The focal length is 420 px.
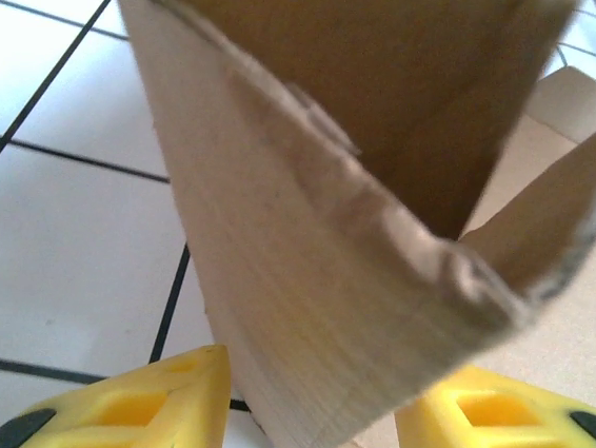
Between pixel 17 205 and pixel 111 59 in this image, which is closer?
pixel 17 205

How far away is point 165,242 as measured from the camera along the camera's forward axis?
199 mm

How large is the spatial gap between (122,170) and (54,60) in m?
0.088

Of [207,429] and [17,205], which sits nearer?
[207,429]

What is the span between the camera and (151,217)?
204mm

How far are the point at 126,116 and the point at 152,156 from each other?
31 mm

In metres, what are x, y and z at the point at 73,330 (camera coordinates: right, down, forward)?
(-0.091, 0.043, 0.169)

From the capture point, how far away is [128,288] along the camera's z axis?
184mm

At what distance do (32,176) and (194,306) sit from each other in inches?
3.96

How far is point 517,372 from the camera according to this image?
209 millimetres

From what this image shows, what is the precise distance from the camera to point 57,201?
0.196 metres

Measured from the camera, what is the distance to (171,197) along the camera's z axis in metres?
0.213

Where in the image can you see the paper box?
(317, 266)

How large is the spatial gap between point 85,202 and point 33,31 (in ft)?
0.422

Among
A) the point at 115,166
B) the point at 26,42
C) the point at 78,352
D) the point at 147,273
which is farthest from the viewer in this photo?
the point at 26,42

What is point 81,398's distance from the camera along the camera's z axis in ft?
0.226

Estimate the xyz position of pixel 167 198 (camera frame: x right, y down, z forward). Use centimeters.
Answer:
(-6.6, -1.3, 21.2)

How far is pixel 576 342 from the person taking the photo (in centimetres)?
23.0
